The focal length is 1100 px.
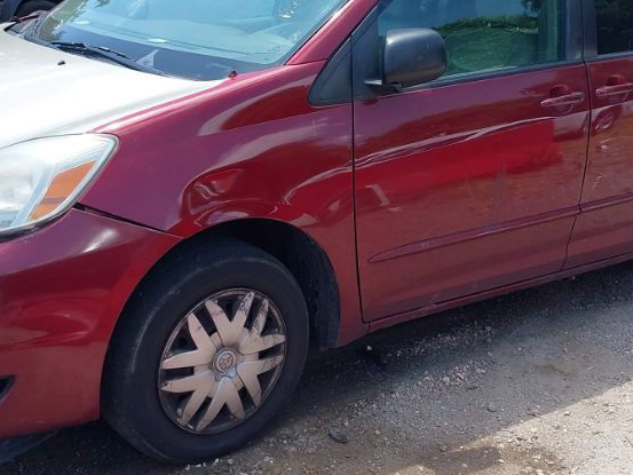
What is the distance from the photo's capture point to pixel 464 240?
4.16m

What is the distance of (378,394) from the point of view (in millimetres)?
4245

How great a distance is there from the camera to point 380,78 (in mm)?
3773

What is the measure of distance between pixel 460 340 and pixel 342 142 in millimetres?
1407

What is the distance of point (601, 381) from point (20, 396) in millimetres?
2374

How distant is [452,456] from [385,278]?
663 millimetres

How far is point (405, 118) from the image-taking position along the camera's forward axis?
3.87 metres

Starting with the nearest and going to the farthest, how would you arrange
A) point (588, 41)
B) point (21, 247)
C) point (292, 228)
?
point (21, 247) < point (292, 228) < point (588, 41)

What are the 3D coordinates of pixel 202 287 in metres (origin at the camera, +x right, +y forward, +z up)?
(-0.36, 3.43, -0.16)

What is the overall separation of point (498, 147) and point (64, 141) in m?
1.69

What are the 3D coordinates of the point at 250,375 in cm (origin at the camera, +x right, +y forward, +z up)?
(-22, 366, -46)

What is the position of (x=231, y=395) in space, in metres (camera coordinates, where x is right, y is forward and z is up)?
(-0.28, 3.63, -0.52)

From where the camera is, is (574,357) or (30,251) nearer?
(30,251)

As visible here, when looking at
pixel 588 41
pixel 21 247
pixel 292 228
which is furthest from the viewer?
pixel 588 41

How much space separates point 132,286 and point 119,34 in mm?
1277

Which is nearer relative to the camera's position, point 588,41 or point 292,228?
point 292,228

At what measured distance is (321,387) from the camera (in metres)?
4.30

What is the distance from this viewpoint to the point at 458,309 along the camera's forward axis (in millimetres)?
5102

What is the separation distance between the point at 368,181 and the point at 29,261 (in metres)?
1.25

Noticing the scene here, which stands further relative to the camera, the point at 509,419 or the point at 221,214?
the point at 509,419

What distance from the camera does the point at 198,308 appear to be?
3.47 metres

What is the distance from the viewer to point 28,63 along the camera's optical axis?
3.98 m

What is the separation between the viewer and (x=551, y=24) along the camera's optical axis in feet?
14.4
